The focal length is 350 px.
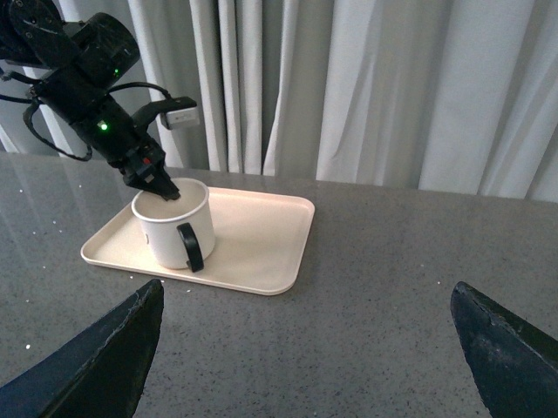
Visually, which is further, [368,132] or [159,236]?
[368,132]

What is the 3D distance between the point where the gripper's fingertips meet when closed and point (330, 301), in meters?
0.326

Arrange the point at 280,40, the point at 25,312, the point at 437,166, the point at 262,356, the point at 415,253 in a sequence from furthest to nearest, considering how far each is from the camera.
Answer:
the point at 437,166 > the point at 280,40 > the point at 415,253 > the point at 25,312 > the point at 262,356

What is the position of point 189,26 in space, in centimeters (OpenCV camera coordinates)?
(-15.5, -32.3, 59.5)

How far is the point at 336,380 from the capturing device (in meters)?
0.325

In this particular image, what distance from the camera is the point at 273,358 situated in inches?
13.65

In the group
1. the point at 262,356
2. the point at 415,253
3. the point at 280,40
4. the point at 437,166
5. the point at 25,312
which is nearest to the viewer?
the point at 262,356

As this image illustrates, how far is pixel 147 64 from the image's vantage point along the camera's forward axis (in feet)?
2.011

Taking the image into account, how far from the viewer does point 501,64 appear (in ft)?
1.586

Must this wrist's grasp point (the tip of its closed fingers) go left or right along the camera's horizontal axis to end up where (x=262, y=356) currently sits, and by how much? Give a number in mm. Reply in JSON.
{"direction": "left", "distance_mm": 24}

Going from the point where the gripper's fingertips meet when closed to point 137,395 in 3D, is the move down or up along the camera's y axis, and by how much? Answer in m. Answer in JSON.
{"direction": "down", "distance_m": 0.023}

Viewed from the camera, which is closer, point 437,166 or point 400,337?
point 400,337

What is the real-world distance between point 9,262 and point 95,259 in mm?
120

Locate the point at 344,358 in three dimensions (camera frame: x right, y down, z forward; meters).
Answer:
(0.066, 0.146, 0.346)

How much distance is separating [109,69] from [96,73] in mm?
13

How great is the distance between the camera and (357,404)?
306 millimetres

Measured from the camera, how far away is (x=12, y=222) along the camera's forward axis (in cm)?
56.3

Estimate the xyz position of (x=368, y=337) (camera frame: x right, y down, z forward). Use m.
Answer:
(0.094, 0.132, 0.367)

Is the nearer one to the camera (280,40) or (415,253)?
(415,253)

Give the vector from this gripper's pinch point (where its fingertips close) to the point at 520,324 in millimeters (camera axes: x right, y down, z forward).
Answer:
(47, 3, -21)

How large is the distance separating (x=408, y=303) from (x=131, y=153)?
35.8 cm

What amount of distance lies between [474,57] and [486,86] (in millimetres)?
47

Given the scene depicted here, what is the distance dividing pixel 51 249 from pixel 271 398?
0.394 m

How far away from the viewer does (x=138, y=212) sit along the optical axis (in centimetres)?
41.6

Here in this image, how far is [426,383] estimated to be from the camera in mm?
322

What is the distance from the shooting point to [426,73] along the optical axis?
1.800 feet

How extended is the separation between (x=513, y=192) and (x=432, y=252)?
23.4cm
